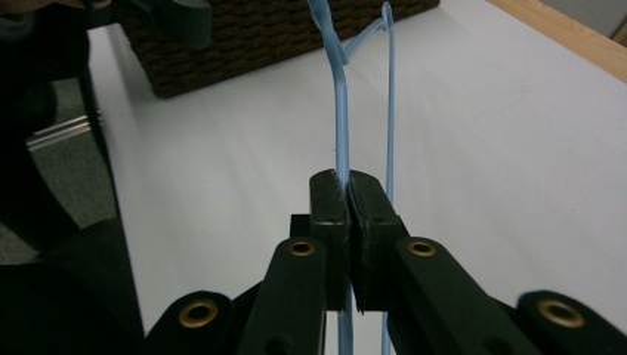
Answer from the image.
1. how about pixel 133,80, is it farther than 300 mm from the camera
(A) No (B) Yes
B
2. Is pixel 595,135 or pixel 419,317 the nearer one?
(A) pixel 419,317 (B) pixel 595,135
A
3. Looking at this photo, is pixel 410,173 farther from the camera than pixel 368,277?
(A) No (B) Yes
B
